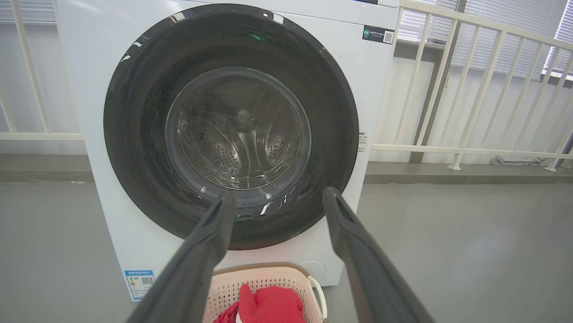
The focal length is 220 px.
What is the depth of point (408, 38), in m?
1.322
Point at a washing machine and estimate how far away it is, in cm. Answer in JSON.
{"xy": [227, 90], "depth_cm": 42.8}
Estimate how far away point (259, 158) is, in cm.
51.3
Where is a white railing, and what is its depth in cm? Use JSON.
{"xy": [438, 148], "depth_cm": 164.7}
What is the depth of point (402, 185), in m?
1.479
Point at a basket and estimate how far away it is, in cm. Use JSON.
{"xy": [285, 275], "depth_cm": 58.8}
